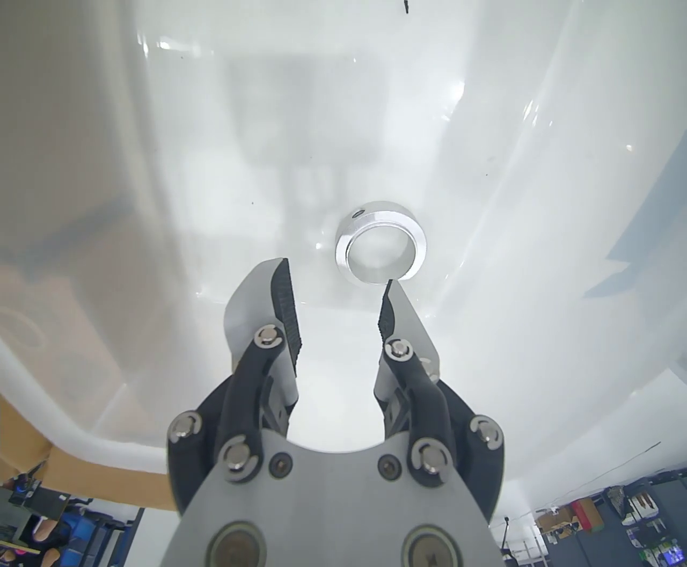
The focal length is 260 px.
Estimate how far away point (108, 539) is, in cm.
359.2
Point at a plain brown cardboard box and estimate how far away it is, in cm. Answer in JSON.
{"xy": [108, 479], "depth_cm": 26.8}
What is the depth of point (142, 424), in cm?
10.9
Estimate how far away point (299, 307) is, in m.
0.18
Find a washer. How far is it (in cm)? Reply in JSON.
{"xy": [373, 215], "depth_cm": 12.8}
